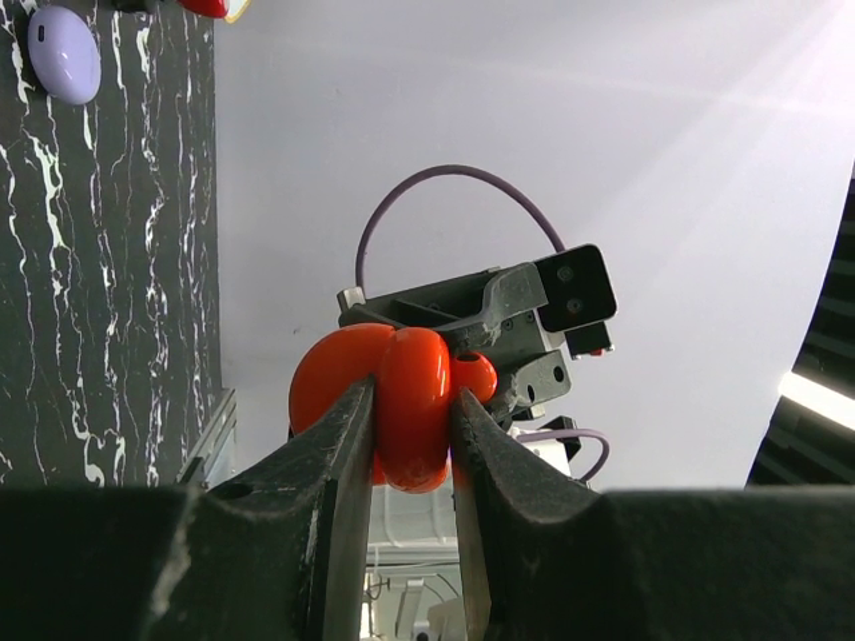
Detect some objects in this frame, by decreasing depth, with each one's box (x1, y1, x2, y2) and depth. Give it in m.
- black plastic object: [541, 415, 581, 462], 0.481 m
- black plastic object: [565, 323, 612, 358], 0.291 m
- purple computer mouse: [28, 5, 102, 104], 0.281 m
- black plastic object: [536, 244, 617, 333], 0.281 m
- red object: [289, 323, 394, 485], 0.152 m
- red object: [375, 327, 452, 493], 0.131 m

